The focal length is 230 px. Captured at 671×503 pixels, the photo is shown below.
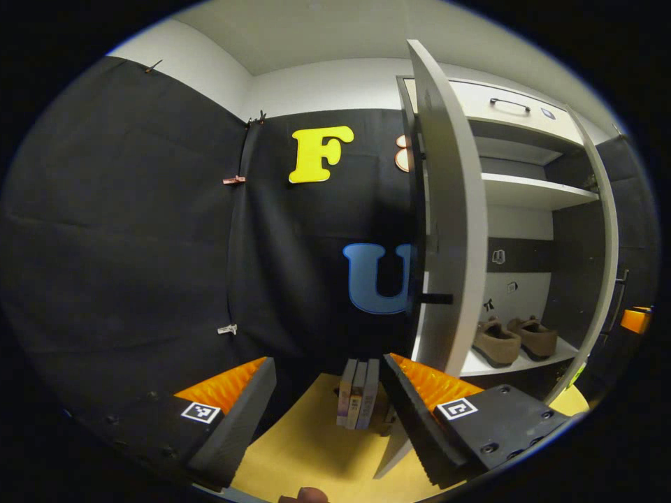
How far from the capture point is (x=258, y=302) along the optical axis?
94.4 cm

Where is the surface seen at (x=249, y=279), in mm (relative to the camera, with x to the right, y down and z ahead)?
(-382, 143, 940)

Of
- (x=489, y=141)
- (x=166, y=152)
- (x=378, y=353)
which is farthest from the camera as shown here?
(x=378, y=353)

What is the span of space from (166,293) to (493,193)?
1016 millimetres

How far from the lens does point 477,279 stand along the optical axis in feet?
0.445

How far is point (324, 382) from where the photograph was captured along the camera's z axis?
83.9 cm

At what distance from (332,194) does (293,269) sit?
40.0cm

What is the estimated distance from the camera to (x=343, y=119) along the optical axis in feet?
2.987

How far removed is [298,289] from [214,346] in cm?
46.2

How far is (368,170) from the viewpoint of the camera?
2.912 feet

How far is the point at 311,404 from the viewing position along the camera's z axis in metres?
0.652

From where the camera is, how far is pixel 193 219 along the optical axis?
0.697 m

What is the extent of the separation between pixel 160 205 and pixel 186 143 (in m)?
0.303

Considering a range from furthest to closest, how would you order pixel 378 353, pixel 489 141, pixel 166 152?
pixel 378 353 → pixel 166 152 → pixel 489 141

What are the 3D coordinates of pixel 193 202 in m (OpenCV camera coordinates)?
(-0.524, -0.207, 0.689)

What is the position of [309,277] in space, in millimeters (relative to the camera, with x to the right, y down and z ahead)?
(-111, 127, 941)

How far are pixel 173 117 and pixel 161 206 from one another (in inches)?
15.80

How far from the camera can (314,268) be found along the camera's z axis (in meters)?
0.938

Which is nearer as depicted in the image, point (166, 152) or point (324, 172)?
point (166, 152)

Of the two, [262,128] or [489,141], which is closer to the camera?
[489,141]

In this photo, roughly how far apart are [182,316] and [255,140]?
3.267 ft

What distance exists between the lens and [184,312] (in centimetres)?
61.9

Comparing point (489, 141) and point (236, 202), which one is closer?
point (489, 141)
